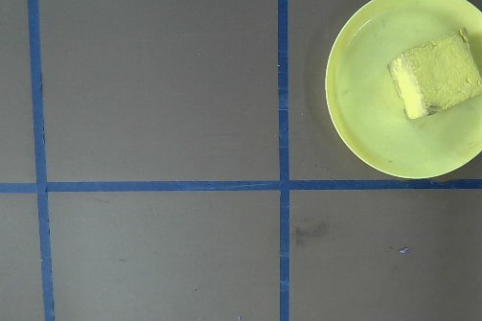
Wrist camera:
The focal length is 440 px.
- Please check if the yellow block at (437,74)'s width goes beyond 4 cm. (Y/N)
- Y
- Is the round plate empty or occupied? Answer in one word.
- Occupied
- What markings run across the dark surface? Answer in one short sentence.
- Straight blue lines cross to form a grid.
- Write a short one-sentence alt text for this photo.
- A yellow-green plate holding a rough yellowish block sits at the upper right of a dark surface marked with blue lines.
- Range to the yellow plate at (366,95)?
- approximately 44.7 cm
